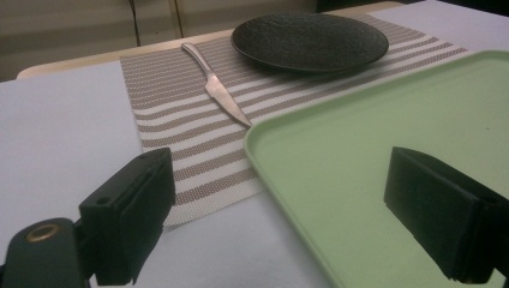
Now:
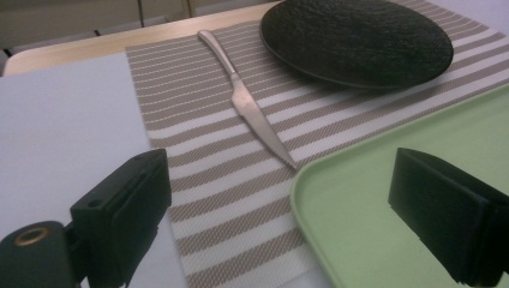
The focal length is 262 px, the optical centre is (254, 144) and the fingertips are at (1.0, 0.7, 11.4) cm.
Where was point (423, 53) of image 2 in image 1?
[365, 49]
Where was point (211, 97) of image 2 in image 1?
[189, 87]
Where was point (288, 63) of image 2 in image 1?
[254, 58]
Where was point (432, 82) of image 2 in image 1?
[374, 70]
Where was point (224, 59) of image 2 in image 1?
[202, 61]
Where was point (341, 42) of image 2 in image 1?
[300, 46]
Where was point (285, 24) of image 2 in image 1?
[253, 35]
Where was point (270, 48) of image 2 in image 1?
[239, 50]
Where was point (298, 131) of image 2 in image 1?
[258, 106]
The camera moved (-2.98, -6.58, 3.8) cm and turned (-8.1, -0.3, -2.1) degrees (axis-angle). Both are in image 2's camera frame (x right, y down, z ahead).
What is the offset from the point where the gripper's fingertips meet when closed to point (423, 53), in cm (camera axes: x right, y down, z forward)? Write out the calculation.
Same point in image 1: (365, 49)
Lens distortion: small
Without the rotation = (365, 49) rotated by (8.1, 0.3, 2.1) degrees = (378, 9)
Parallax in x = 378 - 423 = -45 px
Pixels from centre = 378 - 254 = 124 px
Depth = (focal length * move right - pixels from centre * move ahead) / parallax = (262 * (-2.98) - 124 * 3.8) / (-45) = (-780.76 - 471.2) / (-45) = -1251.96 / (-45) = 27.8 cm
Right of the camera ~ 18.1 cm
Down from the camera ~ -9.8 cm
From the fingertips = (right, down, depth) - fingertips = (18.1, -9.8, 27.8) - (1.0, 0.7, 11.4) = (17.1, -10.5, 16.4) cm
Between the fingers? no
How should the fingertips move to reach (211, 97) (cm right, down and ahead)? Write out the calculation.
Same point in image 1: (189, 87)
Lens distortion: small
Without the rotation = (189, 87) rotated by (8.1, 0.3, 2.1) degrees = (191, 44)
Parallax in y = 44 - 97 = -53 px
Pixels from centre = 44 - 144 = -100 px
Depth = (focal length * move down - pixels from centre * move ahead) / parallax = (262 * (-6.58) - (-100) * 3.8) / (-53) = (-1723.96 - (-380)) / (-53) = -1343.96 / (-53) = 25.4 cm
Right of the camera = (x - centre x) * depth / focal length = (211 - 254) * 25.4 / 262 = -4.2 cm
Down from the camera = (y - centre y) * depth / focal length = (97 - 144) * 25.4 / 262 = -4.6 cm
From the fingertips = (right, down, depth) - fingertips = (-4.2, -4.6, 25.4) - (1.0, 0.7, 11.4) = (-5.2, -5.3, 14.0) cm
Between the fingers? no
